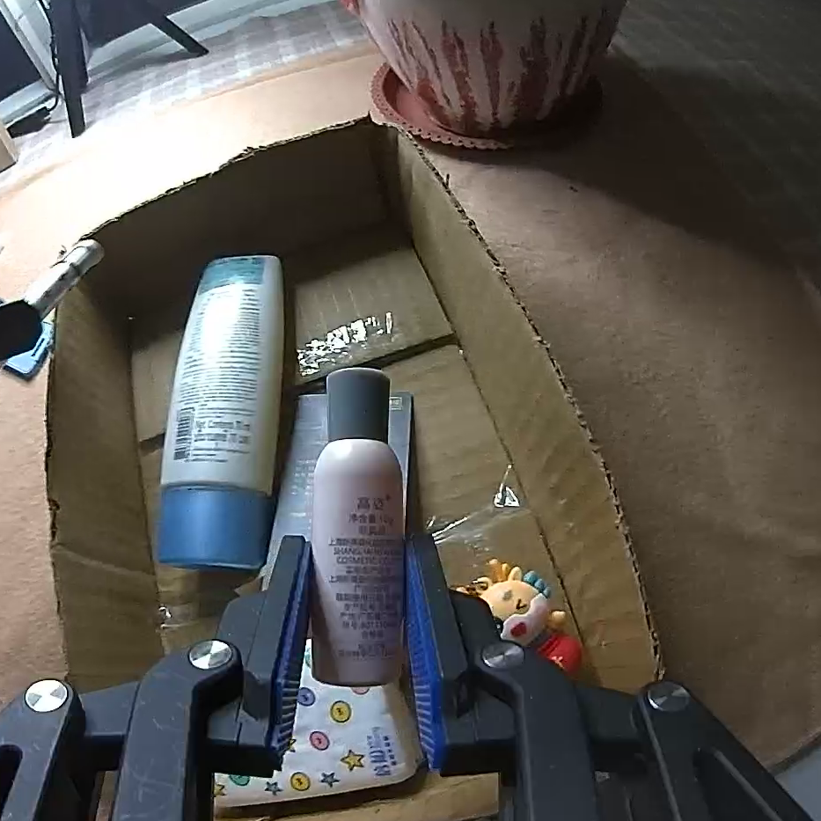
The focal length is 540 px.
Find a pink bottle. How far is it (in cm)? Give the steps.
Position in the image: (360, 522)
Edge pixels: (358, 369), (358, 685)
Apparent size = 685 - 369 = 316 px
True size ≈ 7.1 cm
Distance from the camera = focal length × true size / apparent size = 540 × 7.1 / 316 = 12.1 cm
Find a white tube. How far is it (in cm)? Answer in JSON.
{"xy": [223, 414], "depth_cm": 20.4}
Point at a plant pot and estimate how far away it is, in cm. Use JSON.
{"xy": [492, 18], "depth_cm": 19.2}
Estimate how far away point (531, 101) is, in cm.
25.0
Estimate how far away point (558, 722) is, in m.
0.06
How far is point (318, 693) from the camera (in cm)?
15.2
